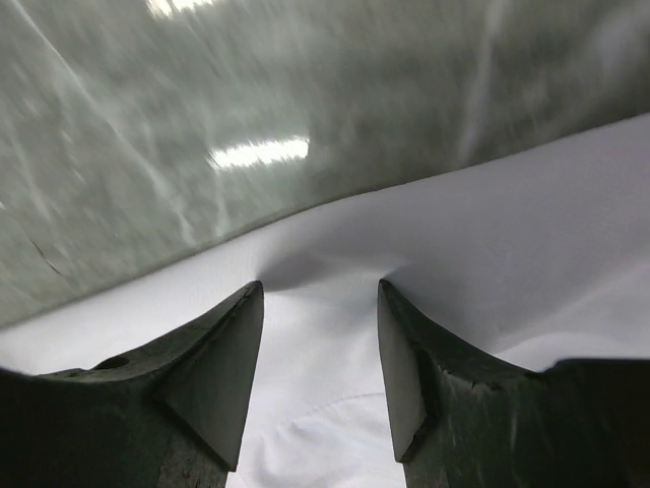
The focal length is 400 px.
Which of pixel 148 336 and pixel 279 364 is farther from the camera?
pixel 148 336

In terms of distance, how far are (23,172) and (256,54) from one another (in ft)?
0.391

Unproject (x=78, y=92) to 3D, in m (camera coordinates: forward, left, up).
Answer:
(0.130, 0.084, 0.050)

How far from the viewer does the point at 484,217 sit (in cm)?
11.6

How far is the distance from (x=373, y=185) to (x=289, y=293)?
0.057 meters

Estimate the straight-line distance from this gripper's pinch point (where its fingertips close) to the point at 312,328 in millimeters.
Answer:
25

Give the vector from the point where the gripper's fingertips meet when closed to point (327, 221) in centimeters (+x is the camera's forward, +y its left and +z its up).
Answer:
(-1.6, -0.3, 2.5)

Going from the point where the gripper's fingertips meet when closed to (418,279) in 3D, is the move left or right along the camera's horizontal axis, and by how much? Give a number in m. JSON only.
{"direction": "right", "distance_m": 0.034}

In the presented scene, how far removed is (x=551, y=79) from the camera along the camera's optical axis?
0.312 feet

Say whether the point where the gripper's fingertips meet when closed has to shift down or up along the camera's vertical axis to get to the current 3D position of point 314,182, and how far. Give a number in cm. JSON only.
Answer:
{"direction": "up", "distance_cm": 3.8}

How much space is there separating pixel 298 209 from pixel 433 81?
0.198 ft

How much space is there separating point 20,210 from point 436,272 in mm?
181

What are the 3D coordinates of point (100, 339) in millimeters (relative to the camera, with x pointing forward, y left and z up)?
(231, 136, -57)

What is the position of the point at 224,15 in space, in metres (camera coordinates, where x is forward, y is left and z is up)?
(0.105, 0.029, 0.060)

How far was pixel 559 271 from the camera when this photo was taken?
11.9 centimetres

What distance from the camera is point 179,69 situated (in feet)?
0.384

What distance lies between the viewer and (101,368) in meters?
0.072

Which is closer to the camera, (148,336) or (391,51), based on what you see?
(391,51)

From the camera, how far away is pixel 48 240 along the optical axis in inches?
7.28

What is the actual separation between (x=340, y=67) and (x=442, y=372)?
8.0 cm

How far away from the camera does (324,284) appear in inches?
5.85

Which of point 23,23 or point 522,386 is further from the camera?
point 23,23

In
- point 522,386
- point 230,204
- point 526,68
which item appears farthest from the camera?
point 230,204

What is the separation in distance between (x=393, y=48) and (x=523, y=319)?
3.74 inches

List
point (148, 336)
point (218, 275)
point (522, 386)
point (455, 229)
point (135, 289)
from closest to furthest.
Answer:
point (522, 386), point (455, 229), point (218, 275), point (135, 289), point (148, 336)

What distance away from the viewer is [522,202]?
0.363ft

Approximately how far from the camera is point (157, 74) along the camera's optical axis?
120mm
